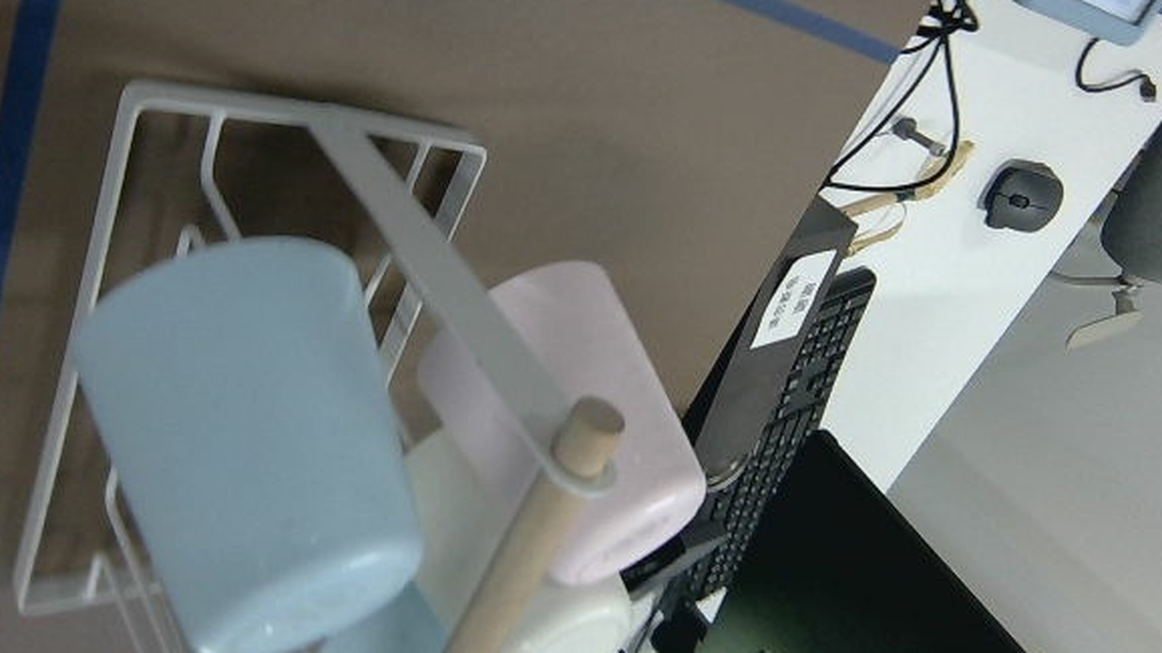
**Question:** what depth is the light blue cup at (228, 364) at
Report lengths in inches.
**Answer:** About 8.8 inches.

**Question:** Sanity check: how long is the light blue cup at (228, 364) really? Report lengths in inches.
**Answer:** About 3.9 inches.

